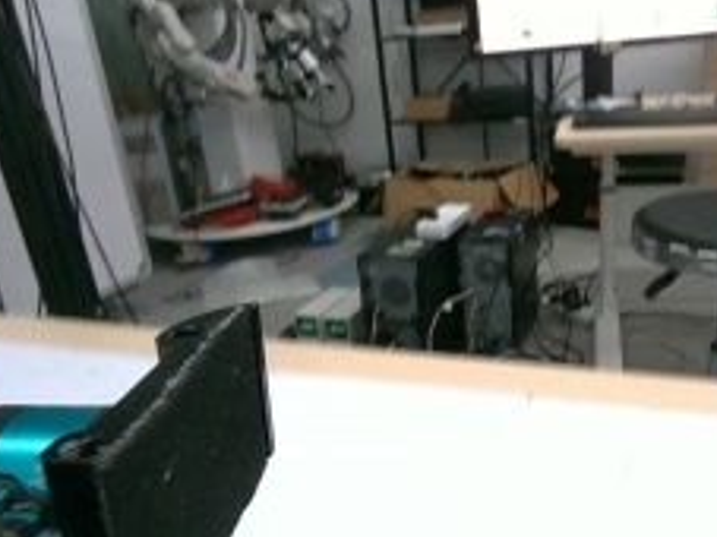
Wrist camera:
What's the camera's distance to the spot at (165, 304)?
104.9 inches.

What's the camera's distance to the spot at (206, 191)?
130.9 inches.

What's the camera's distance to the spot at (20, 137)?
58.5 inches.

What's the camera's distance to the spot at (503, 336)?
74.2 inches.

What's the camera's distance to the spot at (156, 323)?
98.1 inches.

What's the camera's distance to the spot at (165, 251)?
125.9 inches.

